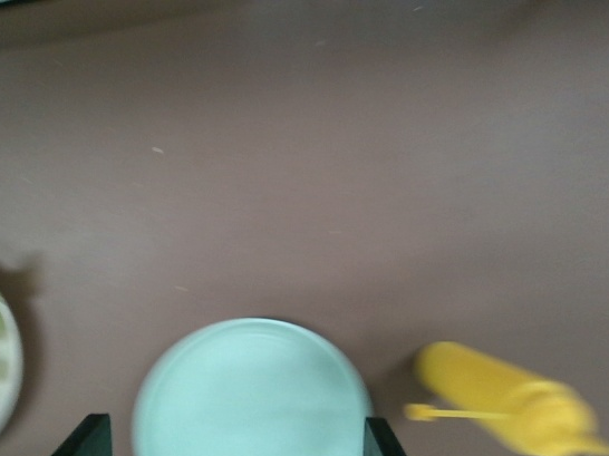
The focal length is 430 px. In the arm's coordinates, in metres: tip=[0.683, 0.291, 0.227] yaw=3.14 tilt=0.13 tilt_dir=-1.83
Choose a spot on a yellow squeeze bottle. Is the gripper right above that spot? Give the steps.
Yellow squeeze bottle: pixel (533, 413)
Spot straight below the gripper: (247, 340)
Error right in the picture: about 0.173 m
Error up in the picture: about -0.029 m
Picture right, in the arm's axes = (cos(yaw), sin(yaw)) = (cos(3.14), sin(3.14)) = (-1.000, 0.002)
Picture up, in the arm's axes = (-sin(yaw), cos(yaw)) = (-0.002, -1.000)
Move = error right * picture right + error up * picture up = 0.173 * (-1.000, 0.002) + (-0.029) * (-0.002, -1.000) = (-0.173, 0.029) m
Goal = tip + move = (0.683, 0.291) + (-0.173, 0.029) = (0.510, 0.320) m
Distance to move = sqrt((-0.173)^2 + 0.029^2) = 0.175 m
Lined up (within 0.02 m)? 0.175 >= 0.02, so no
